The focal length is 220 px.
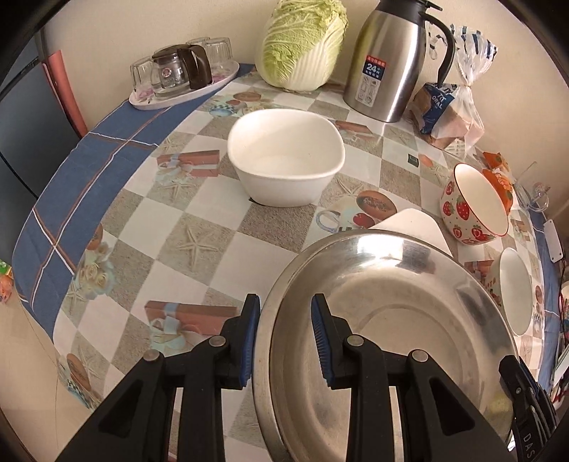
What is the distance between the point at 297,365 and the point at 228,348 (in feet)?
0.19

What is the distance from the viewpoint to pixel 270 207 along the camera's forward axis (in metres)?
0.23

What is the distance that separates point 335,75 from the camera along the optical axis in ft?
1.25

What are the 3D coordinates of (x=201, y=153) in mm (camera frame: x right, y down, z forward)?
(-110, -122, 259)

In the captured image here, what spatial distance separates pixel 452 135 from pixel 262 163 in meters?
0.34

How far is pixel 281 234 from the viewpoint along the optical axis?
215mm

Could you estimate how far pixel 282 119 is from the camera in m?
0.22

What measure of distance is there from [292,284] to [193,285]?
11.1 cm

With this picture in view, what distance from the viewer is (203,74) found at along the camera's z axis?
0.30 m

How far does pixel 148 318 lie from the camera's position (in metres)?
0.17

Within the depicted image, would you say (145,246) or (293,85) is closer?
(145,246)

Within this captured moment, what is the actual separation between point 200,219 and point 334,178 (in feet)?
0.53

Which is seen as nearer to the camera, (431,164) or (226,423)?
(226,423)

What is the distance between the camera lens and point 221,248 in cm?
20.4

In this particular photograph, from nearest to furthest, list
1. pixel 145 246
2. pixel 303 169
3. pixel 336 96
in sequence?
1. pixel 145 246
2. pixel 303 169
3. pixel 336 96

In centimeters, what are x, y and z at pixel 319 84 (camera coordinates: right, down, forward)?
(6.5, -29.3, 31.6)

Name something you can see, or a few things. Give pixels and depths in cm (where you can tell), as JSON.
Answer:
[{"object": "white bowl", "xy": [285, 160], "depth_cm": 25.6}, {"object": "steel basin", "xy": [391, 320], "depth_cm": 14.5}, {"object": "blue cloth", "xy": [71, 199]}]

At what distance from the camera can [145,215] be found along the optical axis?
0.705 ft
